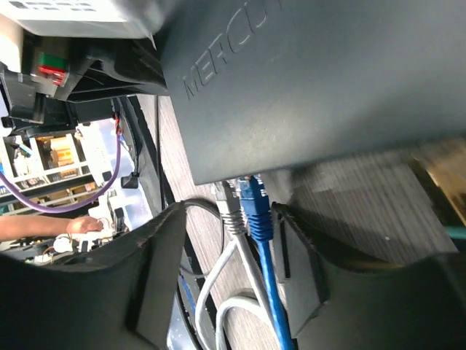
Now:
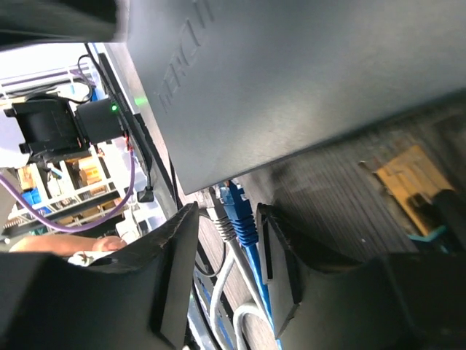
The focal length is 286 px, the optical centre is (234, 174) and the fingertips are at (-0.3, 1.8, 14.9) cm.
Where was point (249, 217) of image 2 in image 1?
[267, 213]
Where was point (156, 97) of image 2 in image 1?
[179, 81]
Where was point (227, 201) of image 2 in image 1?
[245, 195]
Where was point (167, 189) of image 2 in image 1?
[155, 177]
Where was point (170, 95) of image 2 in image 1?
[200, 82]
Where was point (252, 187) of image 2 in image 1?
[267, 185]
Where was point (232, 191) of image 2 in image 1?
[253, 185]
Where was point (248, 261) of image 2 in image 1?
[256, 257]
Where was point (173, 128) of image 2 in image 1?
[196, 115]
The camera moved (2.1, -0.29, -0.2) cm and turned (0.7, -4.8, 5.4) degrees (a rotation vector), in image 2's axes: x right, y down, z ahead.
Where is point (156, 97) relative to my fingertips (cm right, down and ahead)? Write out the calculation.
Match in image 1: (179, 81)
Lens distortion: small
Without the rotation = (179, 81) rotated by (-0.7, 4.8, -5.4) degrees = (195, 90)
Disparity in x = 195 - 156 = 39 px
Pixels from centre = 195 - 234 = -39 px
Depth = (focal length · move right - pixels from centre · move ahead) / disparity = (286 · 2.1 - (-39) · (-0.2)) / 39 = (600.6 - 7.8) / 39 = 592.8 / 39 = 15.2 cm
Right of the camera = (x - centre x) · depth / focal length = (156 - 234) · 15.2 / 286 = -4.1 cm
Down from the camera = (y - centre y) · depth / focal length = (97 - 174) · 15.2 / 286 = -4.1 cm
Offset = (right, down, depth) - fingertips = (-4.1, -4.1, 15.2) - (-0.3, 1.8, 14.9) = (-3.8, -5.9, 0.3) cm
Between the fingers? no
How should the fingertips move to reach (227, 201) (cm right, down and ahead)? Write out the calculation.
Match in image 1: (245, 195)
Lens distortion: small
Without the rotation = (245, 195) rotated by (-0.7, 4.8, -5.4) degrees = (271, 196)
Disparity in x = 271 - 227 = 44 px
Pixels from centre = 271 - 234 = 37 px
Depth = (focal length · move right - pixels from centre · move ahead) / disparity = (286 · 2.1 - 37 · (-0.2)) / 44 = (600.6 - (-7.4)) / 44 = 608 / 44 = 13.8 cm
Right of the camera = (x - centre x) · depth / focal length = (227 - 234) · 13.8 / 286 = -0.3 cm
Down from the camera = (y - centre y) · depth / focal length = (201 - 174) · 13.8 / 286 = 1.3 cm
Offset = (right, down, depth) - fingertips = (-0.3, 1.3, 13.8) - (-0.3, 1.8, 14.9) = (0.0, -0.5, -1.1) cm
Between the fingers? maybe
